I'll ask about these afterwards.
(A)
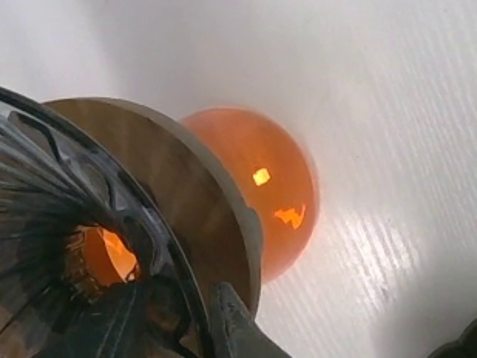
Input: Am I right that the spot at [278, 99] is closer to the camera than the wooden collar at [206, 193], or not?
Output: No.
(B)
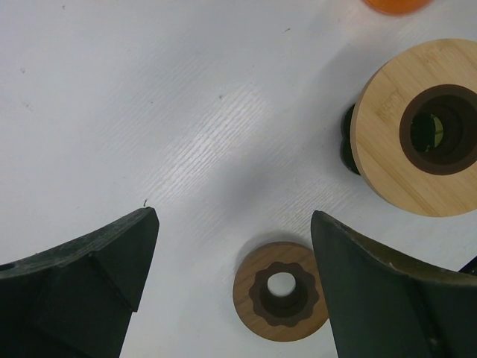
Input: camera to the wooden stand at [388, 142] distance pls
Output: 0.198 metres.
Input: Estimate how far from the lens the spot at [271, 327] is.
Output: 0.286 metres.
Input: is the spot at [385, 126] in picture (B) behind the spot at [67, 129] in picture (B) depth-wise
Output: No.
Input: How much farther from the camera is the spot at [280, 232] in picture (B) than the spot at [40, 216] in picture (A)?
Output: 0.137 metres.
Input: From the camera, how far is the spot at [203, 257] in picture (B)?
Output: 0.307 metres.
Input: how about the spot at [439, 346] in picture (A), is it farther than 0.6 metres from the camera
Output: No.
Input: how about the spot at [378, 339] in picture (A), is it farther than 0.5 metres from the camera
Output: No.
